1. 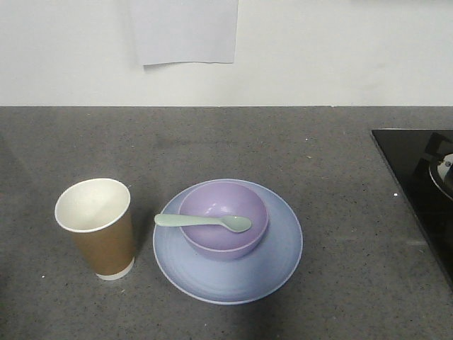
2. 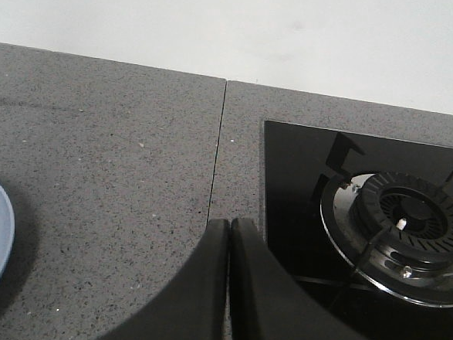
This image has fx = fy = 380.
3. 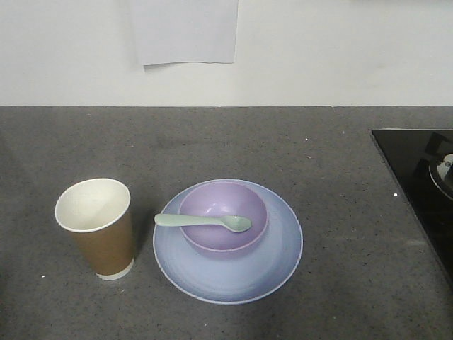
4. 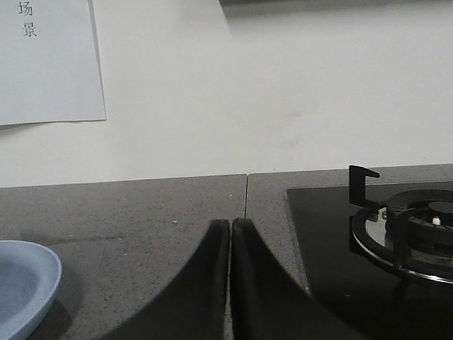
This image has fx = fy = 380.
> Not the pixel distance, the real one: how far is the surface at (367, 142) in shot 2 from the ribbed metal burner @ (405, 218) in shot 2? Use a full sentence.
The real-world distance between the surface at (367, 142) in shot 2 and the ribbed metal burner @ (405, 218) in shot 2 is approximately 163 mm.
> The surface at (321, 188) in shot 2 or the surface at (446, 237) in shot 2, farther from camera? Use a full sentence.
Between the surface at (446, 237) in shot 2 and the surface at (321, 188) in shot 2, the one that lies farther from the camera is the surface at (321, 188) in shot 2.
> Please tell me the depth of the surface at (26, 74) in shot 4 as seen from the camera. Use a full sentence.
The surface at (26, 74) in shot 4 appears at a camera distance of 632 mm.
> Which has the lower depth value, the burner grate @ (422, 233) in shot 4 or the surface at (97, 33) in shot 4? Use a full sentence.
Depth-wise, of the burner grate @ (422, 233) in shot 4 and the surface at (97, 33) in shot 4, the nearer is the burner grate @ (422, 233) in shot 4.
